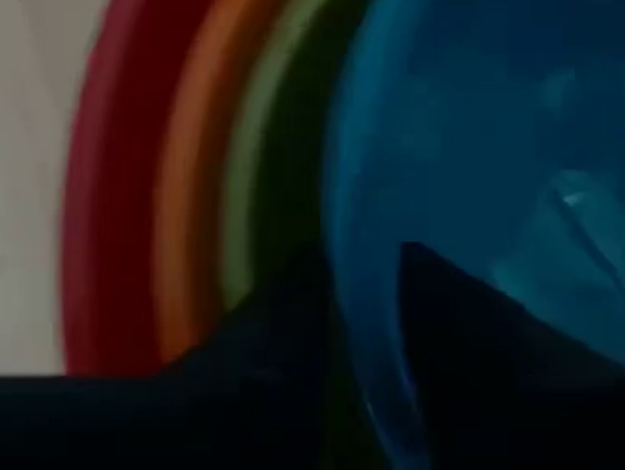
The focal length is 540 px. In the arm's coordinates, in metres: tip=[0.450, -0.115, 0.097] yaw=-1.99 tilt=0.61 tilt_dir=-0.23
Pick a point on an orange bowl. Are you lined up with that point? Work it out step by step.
Orange bowl: pixel (210, 118)
Spot straight below the gripper: (374, 267)
Offset right in the picture ≈ -0.032 m
Offset up in the picture ≈ 0.030 m
Picture right, in the arm's axes = (cos(yaw), sin(yaw)) = (cos(-1.99), sin(-1.99)) = (-0.407, -0.913)
Picture up, in the arm's axes = (-sin(yaw), cos(yaw)) = (0.913, -0.407)
Move = offset right · picture right + offset up · picture up = -0.032 · (-0.407, -0.913) + 0.030 · (0.913, -0.407) = (0.040, 0.017) m
Target = tip + move = (0.450, -0.115) + (0.040, 0.017) = (0.490, -0.098) m
Distance to move = √(0.040² + 0.017²) = 0.043 m
Lined up (within 0.02 m)? 0.043 ≥ 0.02, so no
